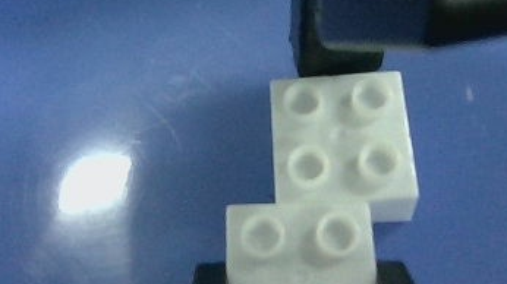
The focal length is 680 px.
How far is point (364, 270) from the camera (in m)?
0.142
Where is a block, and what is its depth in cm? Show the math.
Location: (342, 147)
Edges: (273, 152), (410, 145)
Size in the image = √((410 − 273)² + (152 − 145)²) = 137 px
Physical size ≈ 3.1 cm
Depth = focal length × physical size ÷ size in the image = 680 × 3.1 ÷ 137 = 15.4 cm
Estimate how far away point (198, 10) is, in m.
0.205
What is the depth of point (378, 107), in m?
0.159
